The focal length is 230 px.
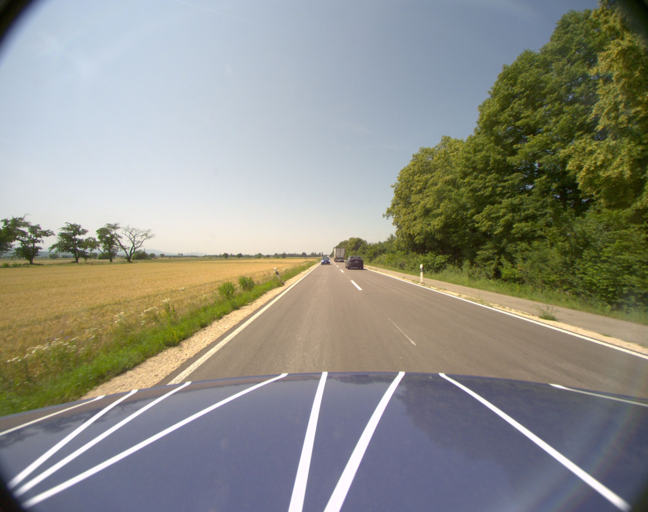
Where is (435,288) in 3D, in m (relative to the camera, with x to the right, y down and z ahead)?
(6.29, 1.73, 13.02)

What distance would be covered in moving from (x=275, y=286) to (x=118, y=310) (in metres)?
6.57

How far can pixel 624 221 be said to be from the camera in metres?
7.31

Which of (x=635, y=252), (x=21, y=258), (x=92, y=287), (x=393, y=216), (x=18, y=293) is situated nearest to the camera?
(x=635, y=252)

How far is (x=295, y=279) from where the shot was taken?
17.8 m

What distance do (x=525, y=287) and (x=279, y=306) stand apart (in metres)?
11.6

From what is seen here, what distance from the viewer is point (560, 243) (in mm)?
9487

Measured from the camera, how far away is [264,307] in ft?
25.5

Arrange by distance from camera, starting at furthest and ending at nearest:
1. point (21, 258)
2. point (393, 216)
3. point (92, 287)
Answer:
1. point (21, 258)
2. point (393, 216)
3. point (92, 287)

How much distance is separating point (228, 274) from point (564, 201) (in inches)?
1076

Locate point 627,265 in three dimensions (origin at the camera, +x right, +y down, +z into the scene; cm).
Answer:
(942, 22, 710)

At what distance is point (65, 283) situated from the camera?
52.0 feet

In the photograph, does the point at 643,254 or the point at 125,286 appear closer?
the point at 643,254

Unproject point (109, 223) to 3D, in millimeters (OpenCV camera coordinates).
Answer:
(-71143, -11628, 74962)

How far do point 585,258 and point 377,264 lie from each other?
32.9 metres

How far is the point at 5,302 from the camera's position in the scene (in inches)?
367

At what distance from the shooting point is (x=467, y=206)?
54.7 ft

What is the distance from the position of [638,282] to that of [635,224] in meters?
3.17

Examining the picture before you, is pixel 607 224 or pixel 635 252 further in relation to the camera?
pixel 607 224

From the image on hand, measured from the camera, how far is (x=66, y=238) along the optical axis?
237ft

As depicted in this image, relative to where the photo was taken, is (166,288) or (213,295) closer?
(213,295)

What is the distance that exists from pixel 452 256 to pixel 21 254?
3930 inches

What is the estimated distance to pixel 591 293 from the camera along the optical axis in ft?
27.4
